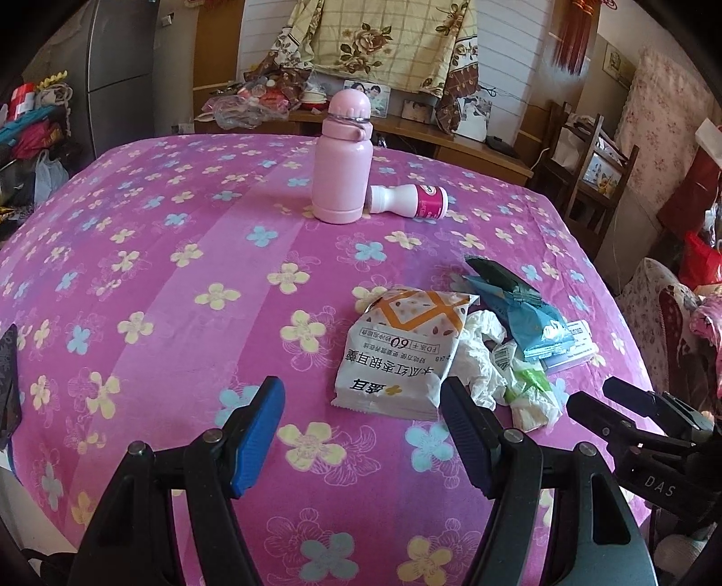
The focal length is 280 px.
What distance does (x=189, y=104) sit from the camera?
1.204 meters

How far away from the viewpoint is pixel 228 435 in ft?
0.242

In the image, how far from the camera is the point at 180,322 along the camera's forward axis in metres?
0.207

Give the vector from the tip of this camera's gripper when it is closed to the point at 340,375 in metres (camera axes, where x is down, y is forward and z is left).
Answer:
(0.012, 0.065, 0.014)

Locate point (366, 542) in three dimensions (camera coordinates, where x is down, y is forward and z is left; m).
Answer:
(0.142, 0.125, -0.003)

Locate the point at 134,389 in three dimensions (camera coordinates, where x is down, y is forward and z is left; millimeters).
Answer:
(63, 158, 178)

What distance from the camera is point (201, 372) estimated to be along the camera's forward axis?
0.183 meters

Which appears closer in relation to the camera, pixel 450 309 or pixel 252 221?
pixel 450 309

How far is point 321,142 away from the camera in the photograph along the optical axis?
26.9 centimetres

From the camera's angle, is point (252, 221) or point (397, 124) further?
point (397, 124)

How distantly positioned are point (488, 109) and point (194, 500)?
1.832m

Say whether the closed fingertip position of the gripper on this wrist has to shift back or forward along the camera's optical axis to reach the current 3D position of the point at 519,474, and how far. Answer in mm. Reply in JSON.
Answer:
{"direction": "back", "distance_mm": 75}

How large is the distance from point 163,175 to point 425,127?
4.308ft

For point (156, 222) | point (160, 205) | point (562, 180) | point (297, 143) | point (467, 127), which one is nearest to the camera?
point (156, 222)

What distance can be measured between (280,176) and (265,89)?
3.679ft

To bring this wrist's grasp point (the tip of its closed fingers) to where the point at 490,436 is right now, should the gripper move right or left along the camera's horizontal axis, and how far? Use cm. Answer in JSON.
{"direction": "right", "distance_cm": 4.1}

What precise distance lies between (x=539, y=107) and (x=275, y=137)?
156.9cm

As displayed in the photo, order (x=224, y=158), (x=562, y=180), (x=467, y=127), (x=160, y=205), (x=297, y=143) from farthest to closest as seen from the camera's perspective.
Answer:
(x=467, y=127) > (x=562, y=180) > (x=297, y=143) > (x=224, y=158) > (x=160, y=205)

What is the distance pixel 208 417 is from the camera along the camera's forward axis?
6.36 inches

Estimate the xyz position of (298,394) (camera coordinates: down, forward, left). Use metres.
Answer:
(0.060, 0.187, 0.044)

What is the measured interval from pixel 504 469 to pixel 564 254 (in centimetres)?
53.2

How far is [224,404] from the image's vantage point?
171 millimetres

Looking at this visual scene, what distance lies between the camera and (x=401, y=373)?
185 millimetres

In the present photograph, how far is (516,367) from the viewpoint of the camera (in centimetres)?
19.8

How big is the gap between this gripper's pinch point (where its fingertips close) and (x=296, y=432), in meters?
0.074

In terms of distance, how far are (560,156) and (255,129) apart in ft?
5.415

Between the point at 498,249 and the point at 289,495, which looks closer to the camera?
the point at 289,495
